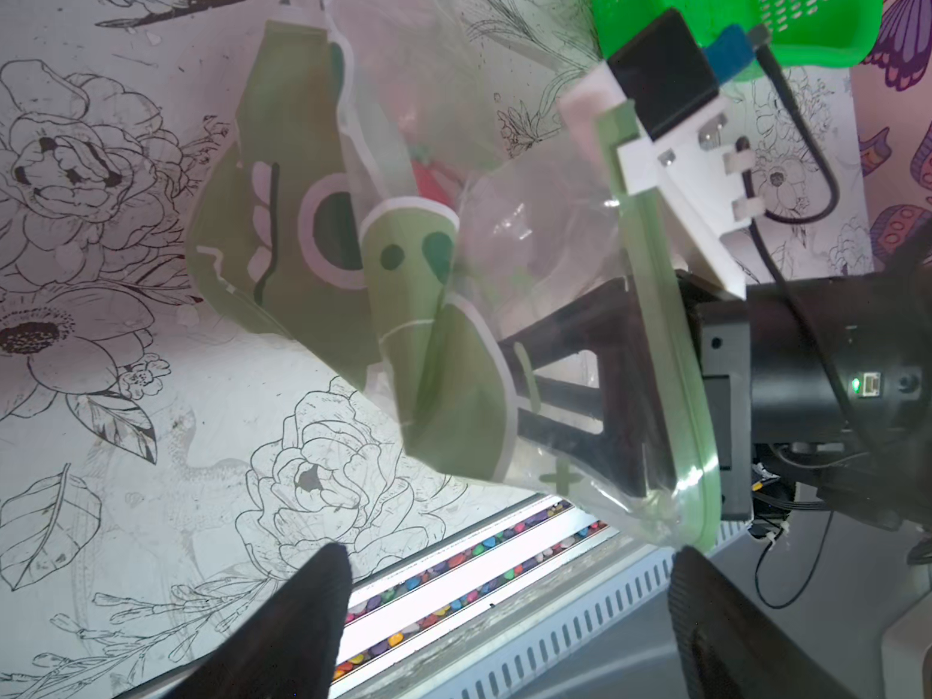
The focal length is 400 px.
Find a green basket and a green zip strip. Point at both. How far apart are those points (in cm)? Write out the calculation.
Green basket: at (821, 24), depth ≈ 36.2 cm
Green zip strip: at (617, 129), depth ≈ 12.4 cm
Difference in the image plane ≈ 32.1 cm
Depth difference = 36.2 - 12.4 = 23.8 cm
Distance = √(difference in the image plane² + depth difference²) = √(32.1² + 23.8²) = 40.0 cm
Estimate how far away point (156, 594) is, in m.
0.224
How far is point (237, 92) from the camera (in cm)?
23.9
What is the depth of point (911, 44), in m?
0.469
